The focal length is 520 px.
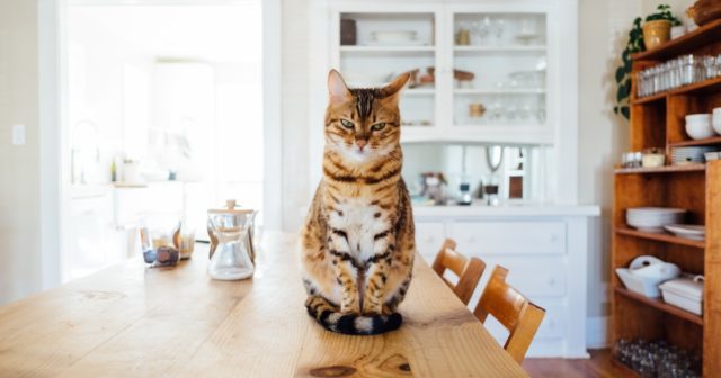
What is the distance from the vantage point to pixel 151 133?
6340mm

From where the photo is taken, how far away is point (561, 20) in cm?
299

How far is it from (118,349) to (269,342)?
213mm

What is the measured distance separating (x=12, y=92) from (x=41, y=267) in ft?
3.37

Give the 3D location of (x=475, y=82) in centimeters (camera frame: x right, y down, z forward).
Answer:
(70, -64, 312)

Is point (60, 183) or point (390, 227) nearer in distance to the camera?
point (390, 227)

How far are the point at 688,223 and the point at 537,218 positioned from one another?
2.38 feet

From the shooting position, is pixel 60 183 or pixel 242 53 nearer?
pixel 60 183

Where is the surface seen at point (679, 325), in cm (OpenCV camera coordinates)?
(168, 72, 272)

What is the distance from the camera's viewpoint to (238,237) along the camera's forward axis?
1.25 metres

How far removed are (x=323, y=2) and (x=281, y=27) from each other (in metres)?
0.29

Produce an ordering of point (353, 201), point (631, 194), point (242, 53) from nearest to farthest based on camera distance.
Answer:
point (353, 201) → point (631, 194) → point (242, 53)

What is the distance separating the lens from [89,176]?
4.78 m

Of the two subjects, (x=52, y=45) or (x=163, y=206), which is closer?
(x=52, y=45)

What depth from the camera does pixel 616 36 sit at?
304 cm

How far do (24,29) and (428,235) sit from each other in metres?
2.61

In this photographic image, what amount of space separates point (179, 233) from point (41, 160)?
207 cm

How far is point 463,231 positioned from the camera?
2824 mm

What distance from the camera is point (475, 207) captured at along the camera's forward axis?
2799 millimetres

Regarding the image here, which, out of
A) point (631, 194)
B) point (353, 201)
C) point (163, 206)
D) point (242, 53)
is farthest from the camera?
point (242, 53)

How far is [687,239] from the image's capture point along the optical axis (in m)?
2.29

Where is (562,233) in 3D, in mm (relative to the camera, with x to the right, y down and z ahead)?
(1122, 247, 2863)

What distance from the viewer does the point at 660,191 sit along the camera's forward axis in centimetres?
281
